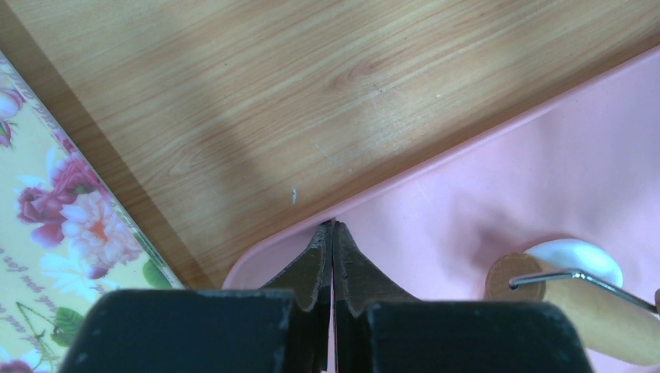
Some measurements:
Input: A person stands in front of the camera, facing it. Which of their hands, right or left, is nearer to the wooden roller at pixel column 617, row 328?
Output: left
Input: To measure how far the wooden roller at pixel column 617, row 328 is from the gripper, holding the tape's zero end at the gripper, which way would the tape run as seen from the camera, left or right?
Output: right
